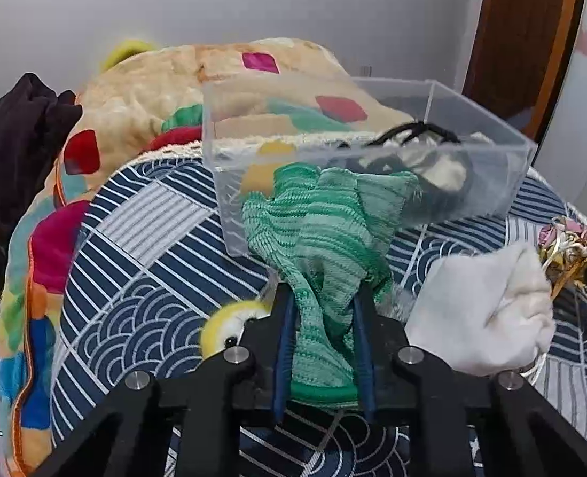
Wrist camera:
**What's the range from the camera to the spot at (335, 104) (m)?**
0.331

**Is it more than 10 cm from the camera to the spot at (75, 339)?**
Yes.

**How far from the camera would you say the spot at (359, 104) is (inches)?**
13.1

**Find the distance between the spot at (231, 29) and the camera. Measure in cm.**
129.3

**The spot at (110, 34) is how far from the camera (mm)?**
1068

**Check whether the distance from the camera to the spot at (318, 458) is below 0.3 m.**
Yes.

